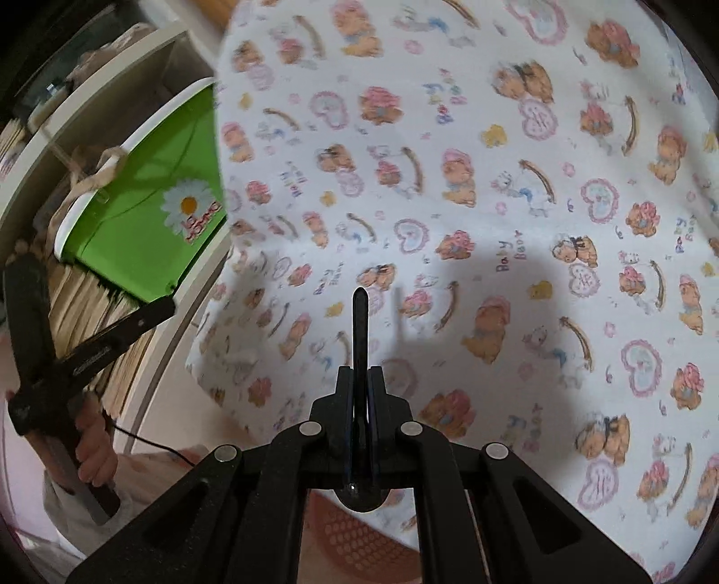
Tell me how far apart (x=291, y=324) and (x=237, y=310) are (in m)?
0.110

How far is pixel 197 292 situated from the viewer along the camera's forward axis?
17.22 inches

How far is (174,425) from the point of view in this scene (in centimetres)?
43.4

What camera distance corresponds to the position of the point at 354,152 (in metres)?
0.201

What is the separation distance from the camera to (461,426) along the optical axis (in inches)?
5.51

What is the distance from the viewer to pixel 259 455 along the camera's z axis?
0.068 meters

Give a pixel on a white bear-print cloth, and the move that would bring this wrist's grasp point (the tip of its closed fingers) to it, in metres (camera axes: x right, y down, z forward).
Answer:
(494, 180), offset (0.095, -0.124, 0.037)

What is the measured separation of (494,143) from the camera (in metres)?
0.145

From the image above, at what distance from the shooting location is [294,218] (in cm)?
28.8

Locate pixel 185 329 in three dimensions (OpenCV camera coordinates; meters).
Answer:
(-0.321, 0.050, 0.437)

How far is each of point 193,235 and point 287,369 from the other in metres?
0.387

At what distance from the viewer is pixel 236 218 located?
0.988ft

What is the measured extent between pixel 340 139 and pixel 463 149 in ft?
0.321

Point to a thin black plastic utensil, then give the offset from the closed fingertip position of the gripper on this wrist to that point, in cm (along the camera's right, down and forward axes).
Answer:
(360, 324), offset (-0.1, -2.5, 1.7)

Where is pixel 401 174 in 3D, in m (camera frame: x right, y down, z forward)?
(0.033, -0.101, 0.198)

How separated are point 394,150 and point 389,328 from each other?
134 mm

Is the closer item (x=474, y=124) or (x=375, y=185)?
(x=474, y=124)

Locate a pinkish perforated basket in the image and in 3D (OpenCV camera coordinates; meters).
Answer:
[360,535], at (0.001, 0.407, 0.357)

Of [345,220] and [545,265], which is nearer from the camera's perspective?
[545,265]

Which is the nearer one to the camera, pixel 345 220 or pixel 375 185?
pixel 375 185
